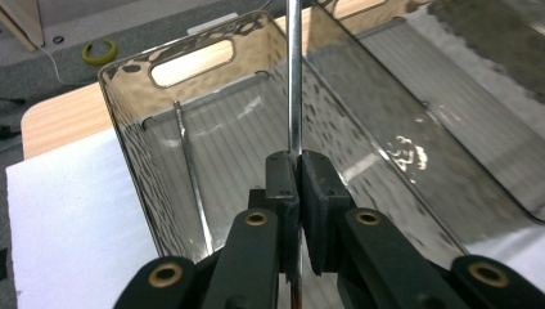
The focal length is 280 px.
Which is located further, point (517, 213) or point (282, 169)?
point (517, 213)

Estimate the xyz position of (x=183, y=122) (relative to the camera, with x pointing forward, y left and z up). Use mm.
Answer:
(289, 92, 33)

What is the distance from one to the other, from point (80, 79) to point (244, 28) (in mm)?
1253

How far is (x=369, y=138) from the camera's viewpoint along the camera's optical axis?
0.193 meters

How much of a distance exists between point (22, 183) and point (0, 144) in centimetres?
110.7

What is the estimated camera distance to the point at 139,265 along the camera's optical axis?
8.89 inches

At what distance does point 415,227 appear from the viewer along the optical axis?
0.611ft

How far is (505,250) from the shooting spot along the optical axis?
22.9cm

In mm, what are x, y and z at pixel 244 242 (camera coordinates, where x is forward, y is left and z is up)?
(63, 6, -20)

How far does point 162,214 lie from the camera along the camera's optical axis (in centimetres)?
20.2

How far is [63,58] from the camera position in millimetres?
1260

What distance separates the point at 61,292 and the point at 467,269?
0.274 m

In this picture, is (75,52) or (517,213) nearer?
(517,213)

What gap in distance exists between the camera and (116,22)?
137.8 cm

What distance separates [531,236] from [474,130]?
10.6cm

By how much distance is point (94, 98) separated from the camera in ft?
1.101

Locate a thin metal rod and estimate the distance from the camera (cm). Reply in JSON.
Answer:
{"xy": [294, 77], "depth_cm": 9.6}

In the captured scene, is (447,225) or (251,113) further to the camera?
(251,113)
